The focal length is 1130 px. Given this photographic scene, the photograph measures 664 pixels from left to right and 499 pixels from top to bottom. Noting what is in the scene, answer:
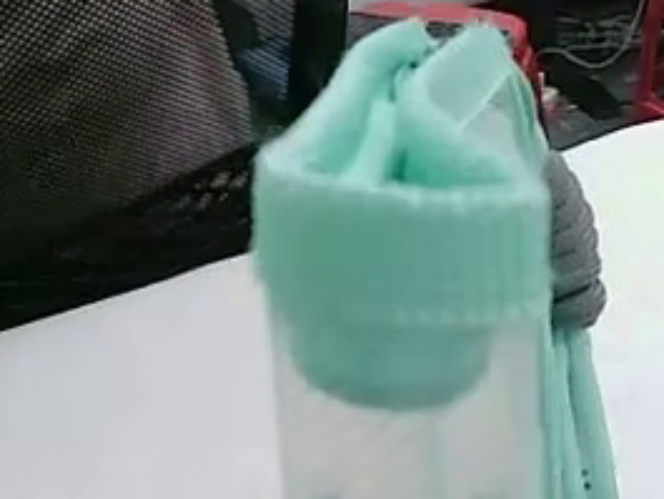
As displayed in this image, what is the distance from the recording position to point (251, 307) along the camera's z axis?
0.436m

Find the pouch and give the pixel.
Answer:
(402, 460)

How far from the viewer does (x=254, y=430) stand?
1.251 feet

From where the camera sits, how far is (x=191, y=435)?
15.20 inches

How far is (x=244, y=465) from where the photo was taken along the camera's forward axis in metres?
0.369

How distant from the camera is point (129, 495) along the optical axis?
369mm

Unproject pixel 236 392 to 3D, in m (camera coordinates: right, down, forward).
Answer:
(-0.033, 0.050, 0.399)

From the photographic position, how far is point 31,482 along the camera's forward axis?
0.383 metres

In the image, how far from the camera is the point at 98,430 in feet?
1.305

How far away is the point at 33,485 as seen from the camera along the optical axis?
381 millimetres
